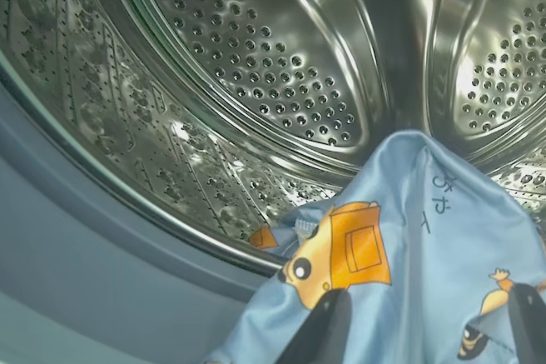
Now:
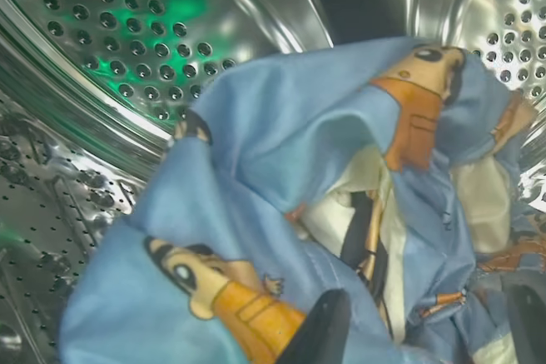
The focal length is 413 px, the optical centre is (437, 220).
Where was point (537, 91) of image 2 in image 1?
[525, 101]
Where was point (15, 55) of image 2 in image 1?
[148, 38]
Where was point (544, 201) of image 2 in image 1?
[522, 182]
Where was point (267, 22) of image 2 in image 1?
[329, 32]
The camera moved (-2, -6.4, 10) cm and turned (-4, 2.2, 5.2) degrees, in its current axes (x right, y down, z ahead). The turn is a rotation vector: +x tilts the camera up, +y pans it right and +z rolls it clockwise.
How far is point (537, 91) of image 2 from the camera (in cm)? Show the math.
In image 1: (525, 101)
Lens distortion: small
Corrected for the turn = (525, 101) rotated by (4, -2.2, -5.2) degrees = (498, 63)
Disparity in x = 498 - 537 = -39 px
Pixels from centre = 498 - 437 = 61 px
Depth = (focal length * move right - pixels from centre * move ahead) / disparity = (413 * (-2) - 61 * 10) / (-39) = (-826 - 610) / (-39) = -1436 / (-39) = 36.8 cm
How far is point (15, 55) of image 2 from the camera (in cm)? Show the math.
In image 1: (148, 38)
Lens distortion: too large to triangulate
Depth ~ 27.3 cm
